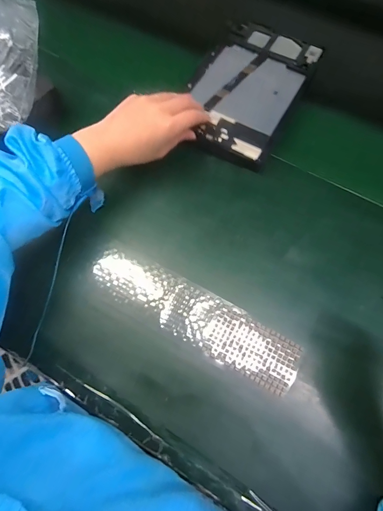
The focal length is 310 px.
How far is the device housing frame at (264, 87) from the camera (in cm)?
45.0
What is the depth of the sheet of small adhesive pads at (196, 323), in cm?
36.3
